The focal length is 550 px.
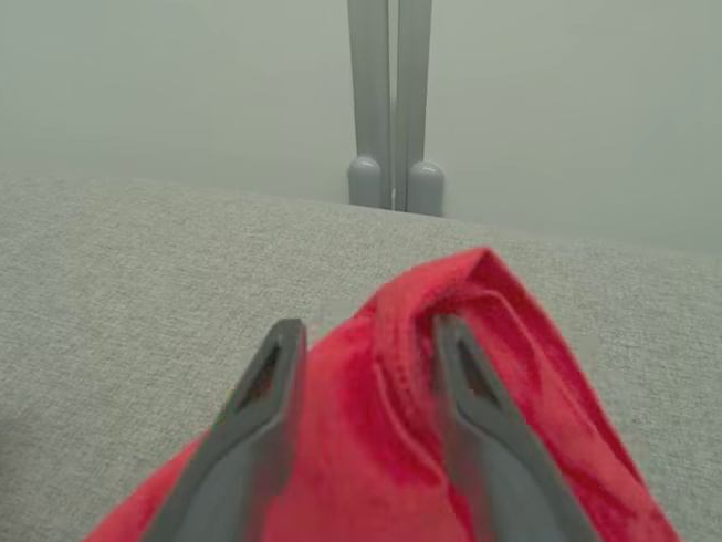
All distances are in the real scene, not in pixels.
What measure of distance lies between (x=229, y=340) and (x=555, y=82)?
1.356 feet

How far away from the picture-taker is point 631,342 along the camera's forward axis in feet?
0.756

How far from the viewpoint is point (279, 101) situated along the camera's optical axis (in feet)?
1.968

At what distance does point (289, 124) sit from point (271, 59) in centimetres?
7.2

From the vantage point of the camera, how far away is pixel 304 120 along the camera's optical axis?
0.606 metres

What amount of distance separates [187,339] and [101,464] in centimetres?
6.2

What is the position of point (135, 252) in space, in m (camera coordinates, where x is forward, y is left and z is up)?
(0.285, 0.119, 0.010)

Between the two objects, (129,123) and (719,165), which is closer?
(719,165)

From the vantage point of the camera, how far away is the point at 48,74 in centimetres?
66.1

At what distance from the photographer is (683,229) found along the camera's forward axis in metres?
0.558

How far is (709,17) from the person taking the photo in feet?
1.443

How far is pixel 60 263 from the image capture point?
0.277 meters

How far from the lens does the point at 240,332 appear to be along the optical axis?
0.235 meters

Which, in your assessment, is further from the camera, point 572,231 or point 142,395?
point 572,231

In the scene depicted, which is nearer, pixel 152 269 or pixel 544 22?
pixel 152 269

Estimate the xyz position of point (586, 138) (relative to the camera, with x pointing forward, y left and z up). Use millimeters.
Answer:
(531, -216, 126)

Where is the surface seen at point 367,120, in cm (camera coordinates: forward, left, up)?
(58.7, -0.7, 16.0)

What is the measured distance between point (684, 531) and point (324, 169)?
20.94 inches

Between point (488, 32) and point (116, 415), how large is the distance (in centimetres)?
44.8

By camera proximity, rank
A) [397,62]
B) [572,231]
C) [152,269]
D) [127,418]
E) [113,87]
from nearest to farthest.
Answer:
[127,418], [152,269], [397,62], [572,231], [113,87]

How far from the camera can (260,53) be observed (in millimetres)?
570

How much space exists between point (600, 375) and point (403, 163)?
0.426 metres

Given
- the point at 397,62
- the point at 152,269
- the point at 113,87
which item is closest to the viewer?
the point at 152,269
